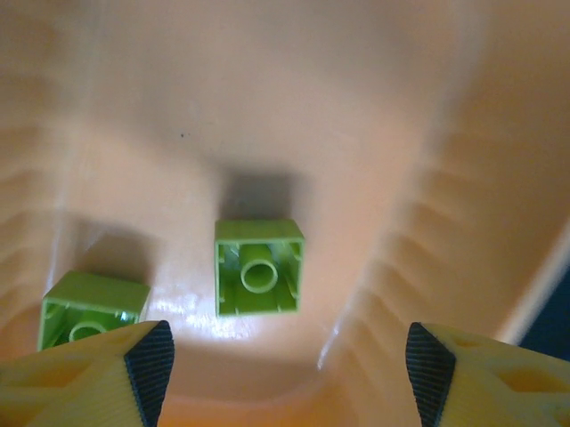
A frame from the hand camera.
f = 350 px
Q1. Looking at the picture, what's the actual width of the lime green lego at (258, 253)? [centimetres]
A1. 3.2 cm

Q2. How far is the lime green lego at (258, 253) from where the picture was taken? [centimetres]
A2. 12.6 cm

